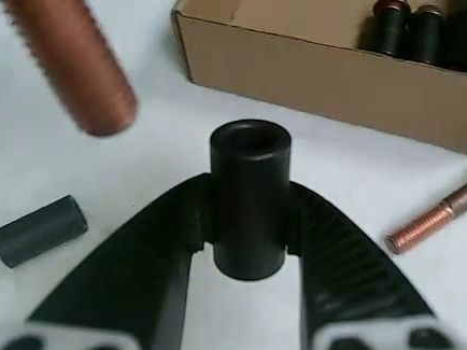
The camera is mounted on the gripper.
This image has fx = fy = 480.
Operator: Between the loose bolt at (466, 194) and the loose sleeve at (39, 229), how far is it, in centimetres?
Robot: 18.0 centimetres
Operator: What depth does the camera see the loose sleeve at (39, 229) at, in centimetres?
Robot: 20.0 centimetres
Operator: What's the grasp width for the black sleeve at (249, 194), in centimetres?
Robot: 1.8 centimetres
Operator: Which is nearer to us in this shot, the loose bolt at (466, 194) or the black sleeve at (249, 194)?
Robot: the black sleeve
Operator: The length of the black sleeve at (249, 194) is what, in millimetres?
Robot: 42 millimetres
